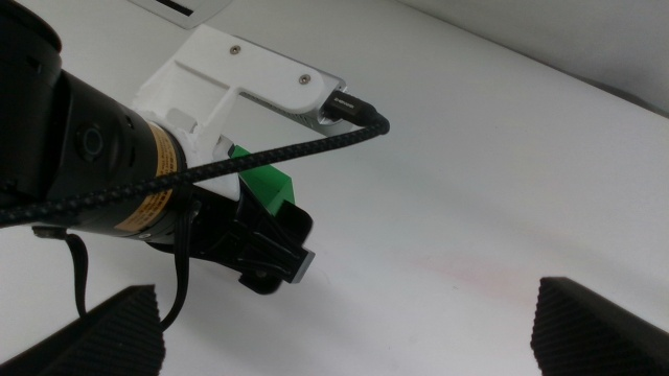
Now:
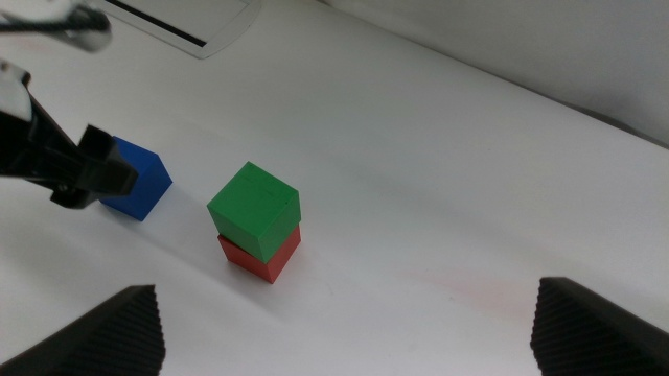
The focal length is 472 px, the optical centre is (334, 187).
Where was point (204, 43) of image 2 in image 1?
[190, 12]
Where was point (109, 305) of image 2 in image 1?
on the gripper
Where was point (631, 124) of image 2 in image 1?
[646, 99]
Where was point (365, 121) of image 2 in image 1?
[363, 97]
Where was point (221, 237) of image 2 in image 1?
hidden
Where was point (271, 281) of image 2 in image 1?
hidden
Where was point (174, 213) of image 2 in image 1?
hidden
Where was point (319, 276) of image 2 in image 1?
[313, 263]
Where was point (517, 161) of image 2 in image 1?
[525, 139]
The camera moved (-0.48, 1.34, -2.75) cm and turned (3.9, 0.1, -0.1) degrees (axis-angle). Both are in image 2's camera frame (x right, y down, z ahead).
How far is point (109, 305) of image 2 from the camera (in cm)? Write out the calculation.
In image 1: it moves with the camera, so can't triangulate
Estimated depth: about 9.9 cm
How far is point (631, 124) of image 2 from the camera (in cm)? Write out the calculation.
In image 1: (646, 99)
Lens distortion: small
Without the rotation = (646, 99) rotated by (-3.9, -0.1, 0.1) degrees = (642, 132)
Parallax in x = 642 - 631 = 11 px
Pixels from centre = 642 - 334 = 308 px
Depth = (focal length * move right - pixels from centre * move ahead) / parallax = (472 * (-0.48) - 308 * (-2.75)) / 11 = (-226.56 - (-847)) / 11 = 620.44 / 11 = 56.4 cm
